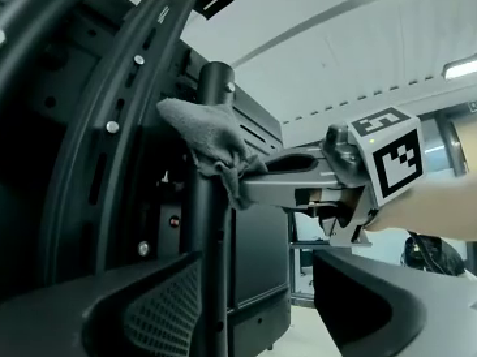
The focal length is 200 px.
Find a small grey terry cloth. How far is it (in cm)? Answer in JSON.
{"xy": [211, 133], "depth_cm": 17.7}
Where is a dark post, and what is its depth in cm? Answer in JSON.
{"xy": [205, 198], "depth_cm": 19.2}
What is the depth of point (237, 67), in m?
1.808
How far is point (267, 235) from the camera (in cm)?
50.5
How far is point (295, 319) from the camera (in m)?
2.179
